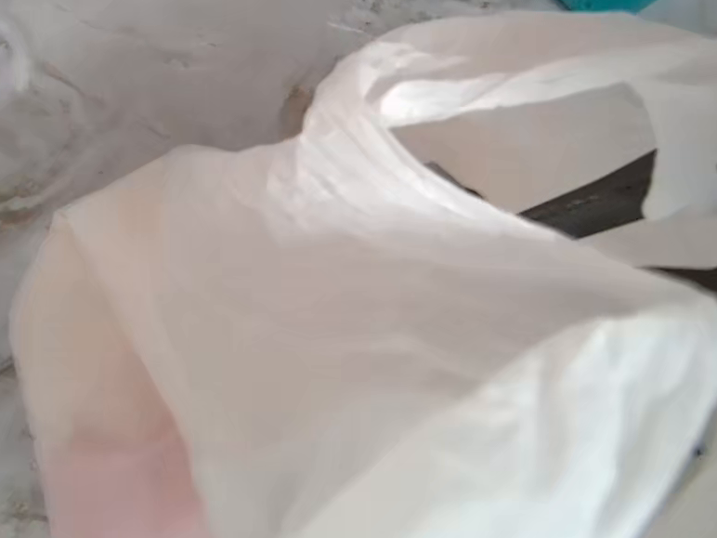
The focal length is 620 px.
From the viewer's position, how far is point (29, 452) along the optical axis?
0.906ft

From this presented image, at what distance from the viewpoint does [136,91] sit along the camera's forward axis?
0.336 m

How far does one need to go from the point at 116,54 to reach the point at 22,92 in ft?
0.174

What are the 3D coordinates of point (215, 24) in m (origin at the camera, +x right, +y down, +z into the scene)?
(-0.086, -0.135, 0.358)

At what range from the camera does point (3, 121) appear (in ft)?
1.036

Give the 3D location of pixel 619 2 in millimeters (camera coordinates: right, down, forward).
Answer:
(156, -150, 375)

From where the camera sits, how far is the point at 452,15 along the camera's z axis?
0.396 meters

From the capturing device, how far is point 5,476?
0.891ft

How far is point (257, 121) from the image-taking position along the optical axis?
1.136 feet

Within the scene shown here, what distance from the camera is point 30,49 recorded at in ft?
1.083

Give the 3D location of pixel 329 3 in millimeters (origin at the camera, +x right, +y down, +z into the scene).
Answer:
(-19, -154, 380)

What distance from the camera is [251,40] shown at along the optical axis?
14.20 inches

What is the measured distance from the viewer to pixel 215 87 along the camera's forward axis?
0.347 m
